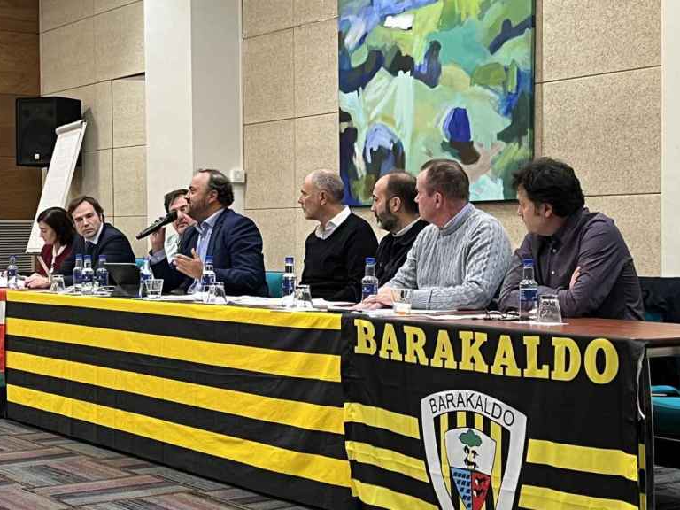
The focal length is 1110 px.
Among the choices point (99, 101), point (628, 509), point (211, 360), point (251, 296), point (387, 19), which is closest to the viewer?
point (628, 509)

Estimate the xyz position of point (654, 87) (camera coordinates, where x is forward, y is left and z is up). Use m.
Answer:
(5.09, -1.46, 0.78)

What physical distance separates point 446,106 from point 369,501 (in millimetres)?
3137

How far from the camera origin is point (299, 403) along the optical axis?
3798 millimetres

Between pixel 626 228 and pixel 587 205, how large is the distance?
0.98 ft

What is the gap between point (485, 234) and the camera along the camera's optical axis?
4.04 meters

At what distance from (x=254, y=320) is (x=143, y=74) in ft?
18.3

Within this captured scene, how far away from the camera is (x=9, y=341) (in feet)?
18.9

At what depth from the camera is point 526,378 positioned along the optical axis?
9.66ft

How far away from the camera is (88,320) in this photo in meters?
5.01

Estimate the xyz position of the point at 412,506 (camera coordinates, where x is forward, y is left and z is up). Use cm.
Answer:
(334, -22, -76)

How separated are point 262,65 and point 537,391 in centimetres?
527

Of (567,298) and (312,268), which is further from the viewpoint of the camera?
(312,268)

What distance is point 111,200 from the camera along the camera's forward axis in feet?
31.5

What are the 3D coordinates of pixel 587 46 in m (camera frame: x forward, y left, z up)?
(5.44, -1.22, 1.03)

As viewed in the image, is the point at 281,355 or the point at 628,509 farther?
the point at 281,355

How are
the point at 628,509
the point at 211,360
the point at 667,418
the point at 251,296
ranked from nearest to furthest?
the point at 628,509
the point at 667,418
the point at 211,360
the point at 251,296

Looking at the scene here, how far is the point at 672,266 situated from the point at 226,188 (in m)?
2.23

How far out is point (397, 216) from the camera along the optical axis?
15.9 ft

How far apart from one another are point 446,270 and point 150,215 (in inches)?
182

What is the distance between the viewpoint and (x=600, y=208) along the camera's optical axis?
5413 mm

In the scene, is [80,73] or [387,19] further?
[80,73]

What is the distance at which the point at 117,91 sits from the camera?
9.45 m
